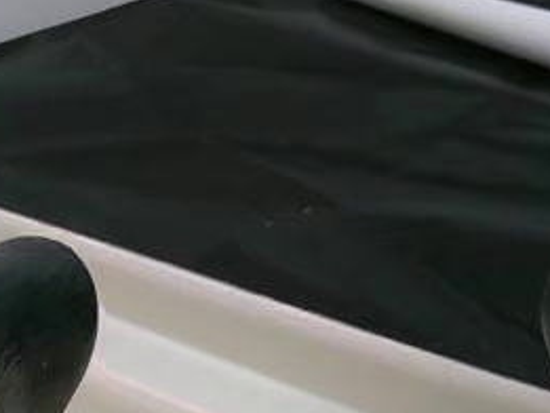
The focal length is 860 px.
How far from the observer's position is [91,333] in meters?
0.10

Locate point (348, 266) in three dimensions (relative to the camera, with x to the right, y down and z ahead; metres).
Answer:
(0.030, 0.024, 0.338)

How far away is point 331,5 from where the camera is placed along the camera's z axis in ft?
2.14

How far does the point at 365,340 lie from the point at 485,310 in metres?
0.08

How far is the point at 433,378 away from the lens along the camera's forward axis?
0.23m

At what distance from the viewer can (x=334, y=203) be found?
38.4cm

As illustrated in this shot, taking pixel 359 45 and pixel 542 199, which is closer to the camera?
pixel 542 199

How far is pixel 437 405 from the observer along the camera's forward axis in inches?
9.06

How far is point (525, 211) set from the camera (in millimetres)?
377

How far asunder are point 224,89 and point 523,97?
0.566 feet

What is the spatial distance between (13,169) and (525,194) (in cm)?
24.6

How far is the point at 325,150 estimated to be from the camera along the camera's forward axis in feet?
1.42

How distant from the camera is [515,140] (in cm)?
44.4

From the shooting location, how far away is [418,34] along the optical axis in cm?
58.2

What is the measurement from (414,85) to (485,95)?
0.138 feet

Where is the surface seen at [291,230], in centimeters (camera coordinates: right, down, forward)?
(0.8, 1.1, 36.4)

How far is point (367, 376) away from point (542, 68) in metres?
0.34

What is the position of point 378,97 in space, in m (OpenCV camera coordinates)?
(0.060, -0.062, 0.492)

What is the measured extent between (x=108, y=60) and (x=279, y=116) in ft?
0.49
